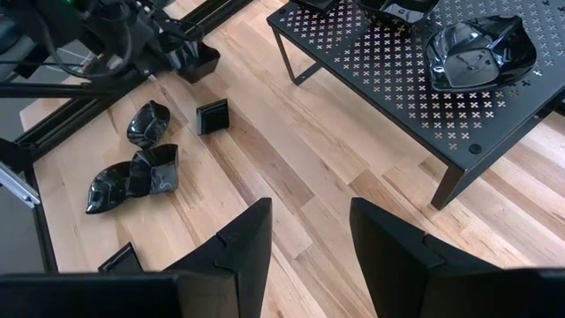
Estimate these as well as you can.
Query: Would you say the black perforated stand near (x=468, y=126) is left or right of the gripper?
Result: That's right.
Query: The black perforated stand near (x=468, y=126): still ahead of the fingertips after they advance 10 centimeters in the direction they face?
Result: Yep
